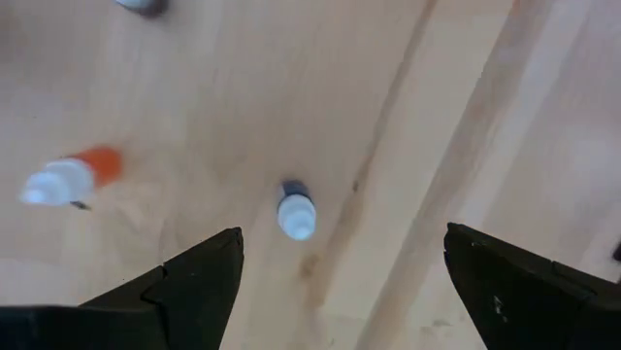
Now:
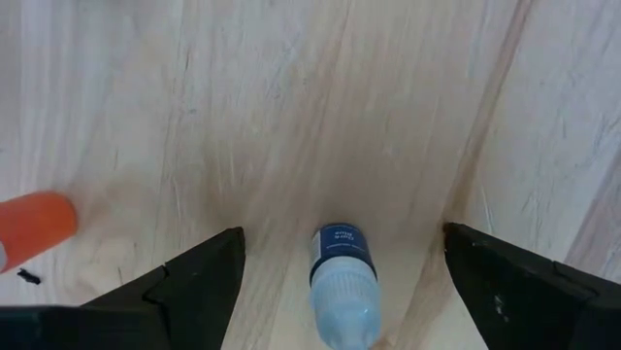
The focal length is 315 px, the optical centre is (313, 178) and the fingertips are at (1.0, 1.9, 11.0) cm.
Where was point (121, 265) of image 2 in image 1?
[150, 203]
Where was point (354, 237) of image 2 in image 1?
[302, 188]
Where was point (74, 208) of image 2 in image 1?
[121, 158]
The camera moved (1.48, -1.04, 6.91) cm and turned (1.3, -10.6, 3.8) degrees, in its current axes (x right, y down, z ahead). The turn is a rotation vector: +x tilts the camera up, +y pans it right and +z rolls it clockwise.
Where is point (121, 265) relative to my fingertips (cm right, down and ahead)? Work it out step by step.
Match in image 1: (150, 203)
Lens distortion: small
With the camera's turn undone = (150, 203) rotated by (-1.3, 10.6, -3.8) degrees = (220, 216)
Parallax in x = 220 - 121 = 99 px
Pixels from centre = 220 - 313 = -93 px
Depth = (focal length * move right - pixels from centre * move ahead) / parallax = (315 * 1.48 - (-93) * 6.91) / 99 = (466.2 - (-642.63)) / 99 = 1108.83 / 99 = 11.2 cm
Right of the camera = (x - centre x) * depth / focal length = (121 - 313) * 11.2 / 315 = -6.8 cm
Down from the camera = (y - centre y) * depth / focal length = (265 - 178) * 11.2 / 315 = 3.1 cm
Offset = (right, down, depth) - fingertips = (-6.8, 3.1, 11.2) - (1.0, 1.9, 11.0) = (-7.8, 1.2, 0.2) cm
Between the fingers? no
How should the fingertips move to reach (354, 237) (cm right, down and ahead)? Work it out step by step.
Match in image 1: (302, 188)
Lens distortion: small
With the camera's turn undone = (302, 188) rotated by (-1.3, 10.6, -3.8) degrees = (362, 194)
Parallax in y = 194 - 237 = -43 px
Pixels from centre = 194 - 178 = 16 px
Depth = (focal length * move down - pixels from centre * move ahead) / parallax = (315 * (-1.04) - 16 * 6.91) / (-43) = (-327.6 - 110.56) / (-43) = -438.16 / (-43) = 10.2 cm
Right of the camera = (x - centre x) * depth / focal length = (354 - 313) * 10.2 / 315 = 1.3 cm
Down from the camera = (y - centre y) * depth / focal length = (237 - 178) * 10.2 / 315 = 1.9 cm
Offset = (right, down, depth) - fingertips = (1.3, 1.9, 10.2) - (1.0, 1.9, 11.0) = (0.3, 0.0, -0.8) cm
Between the fingers? yes
